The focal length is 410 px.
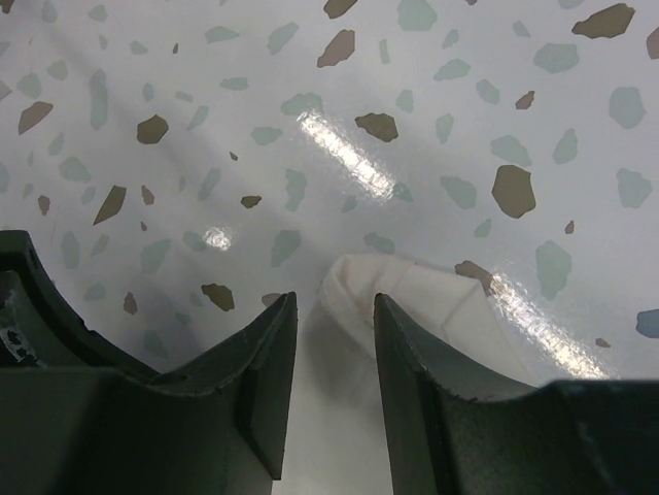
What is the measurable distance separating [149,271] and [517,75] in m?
0.190

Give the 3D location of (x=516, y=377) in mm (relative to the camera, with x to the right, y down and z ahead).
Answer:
(70, 48, 157)

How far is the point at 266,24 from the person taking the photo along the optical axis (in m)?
0.187

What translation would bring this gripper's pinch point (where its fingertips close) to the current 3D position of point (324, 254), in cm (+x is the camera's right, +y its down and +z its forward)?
(-0.4, -1.8, 3.0)

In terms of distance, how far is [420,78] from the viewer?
0.169 meters

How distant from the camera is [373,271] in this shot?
171mm

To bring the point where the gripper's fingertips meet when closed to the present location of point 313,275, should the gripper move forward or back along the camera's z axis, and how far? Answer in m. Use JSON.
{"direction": "forward", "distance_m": 0.032}

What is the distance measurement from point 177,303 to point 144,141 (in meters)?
0.084

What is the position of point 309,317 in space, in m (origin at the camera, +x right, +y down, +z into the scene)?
(-0.013, 0.028, 0.181)

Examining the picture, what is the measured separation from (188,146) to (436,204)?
4.81 inches

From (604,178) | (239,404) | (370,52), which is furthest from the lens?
(370,52)

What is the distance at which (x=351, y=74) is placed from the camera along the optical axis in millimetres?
177

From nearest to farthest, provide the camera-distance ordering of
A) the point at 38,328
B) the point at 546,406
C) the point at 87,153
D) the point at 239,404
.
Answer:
1. the point at 546,406
2. the point at 239,404
3. the point at 38,328
4. the point at 87,153

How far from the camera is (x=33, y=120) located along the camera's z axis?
22.5cm

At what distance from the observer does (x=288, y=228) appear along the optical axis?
0.184 meters

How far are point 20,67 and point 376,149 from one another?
0.213 metres

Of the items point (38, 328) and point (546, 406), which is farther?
point (38, 328)

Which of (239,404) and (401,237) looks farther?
(401,237)

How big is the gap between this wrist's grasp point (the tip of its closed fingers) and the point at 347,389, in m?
0.048

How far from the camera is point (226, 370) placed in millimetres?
78

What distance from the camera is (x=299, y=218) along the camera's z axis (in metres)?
0.183

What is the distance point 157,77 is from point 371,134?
0.116 meters

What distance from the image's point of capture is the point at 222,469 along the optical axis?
0.063m

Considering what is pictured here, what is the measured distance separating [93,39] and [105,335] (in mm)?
158

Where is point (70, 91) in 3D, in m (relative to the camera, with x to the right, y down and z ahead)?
(-0.145, -0.088, 0.218)

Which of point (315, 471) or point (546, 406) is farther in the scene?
point (315, 471)

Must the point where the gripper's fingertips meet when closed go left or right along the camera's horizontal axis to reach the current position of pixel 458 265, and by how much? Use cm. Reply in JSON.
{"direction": "right", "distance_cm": 5.1}
